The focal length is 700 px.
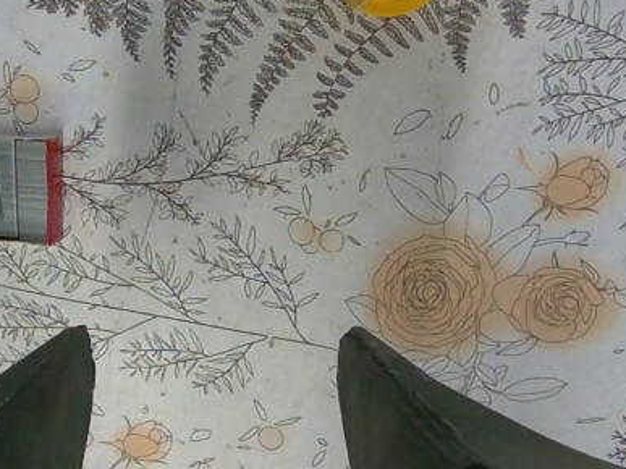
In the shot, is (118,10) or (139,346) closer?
(118,10)

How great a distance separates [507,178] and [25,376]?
17.2 cm

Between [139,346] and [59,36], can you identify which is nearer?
[59,36]

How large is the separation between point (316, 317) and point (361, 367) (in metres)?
0.118

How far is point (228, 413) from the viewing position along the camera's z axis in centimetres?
25.1

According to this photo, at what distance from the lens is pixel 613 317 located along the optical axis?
24.4 centimetres

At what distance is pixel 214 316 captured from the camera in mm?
243

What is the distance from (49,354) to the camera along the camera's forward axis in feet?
0.387

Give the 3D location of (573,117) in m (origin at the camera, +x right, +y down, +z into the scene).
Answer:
(0.080, -0.036, 0.232)

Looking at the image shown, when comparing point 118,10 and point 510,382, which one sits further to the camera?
point 510,382

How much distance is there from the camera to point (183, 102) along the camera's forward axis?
22.9cm

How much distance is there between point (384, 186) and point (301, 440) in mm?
96

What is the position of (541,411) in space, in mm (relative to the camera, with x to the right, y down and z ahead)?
(77, 61, 251)

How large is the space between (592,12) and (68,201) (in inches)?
6.98

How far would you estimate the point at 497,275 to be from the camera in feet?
0.792

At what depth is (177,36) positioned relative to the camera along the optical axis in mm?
225

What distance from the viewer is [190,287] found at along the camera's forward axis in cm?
24.1

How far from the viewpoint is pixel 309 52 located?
22.7 cm

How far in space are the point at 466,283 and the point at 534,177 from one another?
40 millimetres

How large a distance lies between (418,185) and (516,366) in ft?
0.234

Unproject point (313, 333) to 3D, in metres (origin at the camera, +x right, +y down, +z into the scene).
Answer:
(-0.001, 0.035, 0.245)
